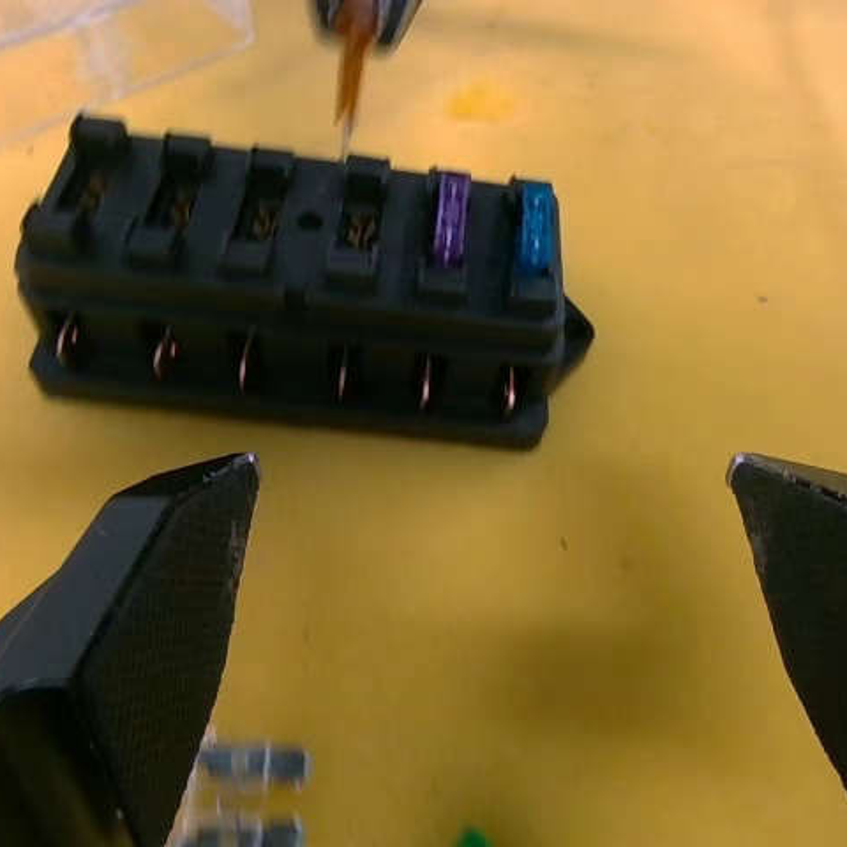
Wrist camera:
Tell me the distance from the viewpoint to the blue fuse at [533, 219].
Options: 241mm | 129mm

129mm

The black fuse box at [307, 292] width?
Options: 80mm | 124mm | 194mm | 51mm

51mm

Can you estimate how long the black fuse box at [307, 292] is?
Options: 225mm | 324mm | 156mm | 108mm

108mm

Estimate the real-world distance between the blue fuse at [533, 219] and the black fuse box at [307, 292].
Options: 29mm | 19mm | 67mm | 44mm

44mm

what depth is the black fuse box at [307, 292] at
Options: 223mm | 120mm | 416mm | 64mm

120mm

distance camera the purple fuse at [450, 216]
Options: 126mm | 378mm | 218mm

126mm

